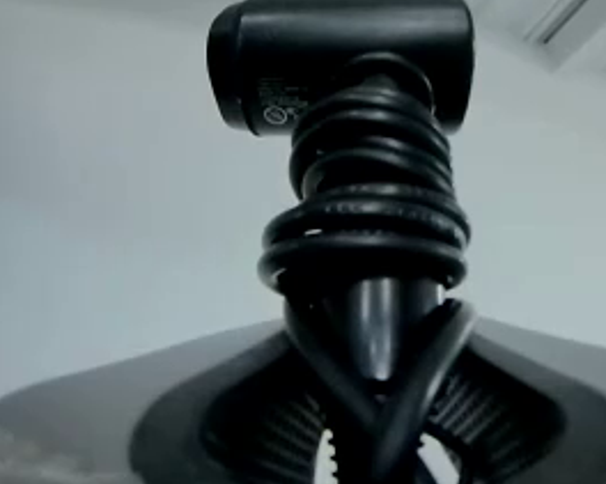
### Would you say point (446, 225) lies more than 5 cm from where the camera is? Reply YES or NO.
YES

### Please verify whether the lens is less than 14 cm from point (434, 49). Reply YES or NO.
YES

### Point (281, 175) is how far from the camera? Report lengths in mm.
The z-distance from the camera to point (281, 175) is 987 mm.

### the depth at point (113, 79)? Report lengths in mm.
The estimated depth of point (113, 79) from the camera is 976 mm.

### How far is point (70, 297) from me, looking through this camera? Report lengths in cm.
Seen from the camera, point (70, 297) lies at a depth of 87.7 cm.

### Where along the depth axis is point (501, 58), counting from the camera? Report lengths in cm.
The depth of point (501, 58) is 116.5 cm.

